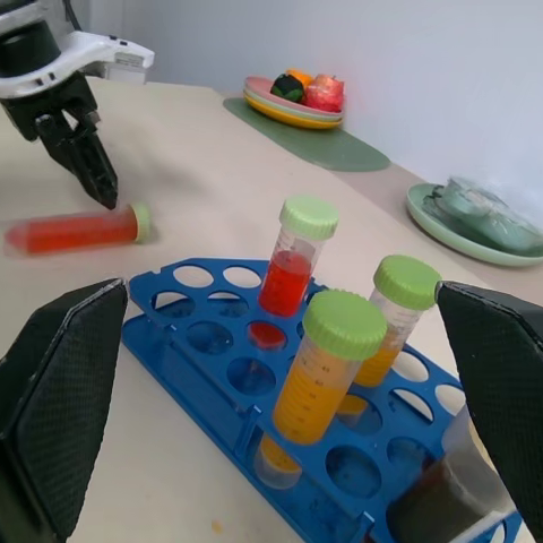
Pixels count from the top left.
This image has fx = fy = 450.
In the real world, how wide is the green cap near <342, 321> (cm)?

About 3.1cm.

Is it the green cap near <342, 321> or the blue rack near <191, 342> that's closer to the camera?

The green cap.

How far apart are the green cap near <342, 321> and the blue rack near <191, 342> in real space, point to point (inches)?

About 4.4in.

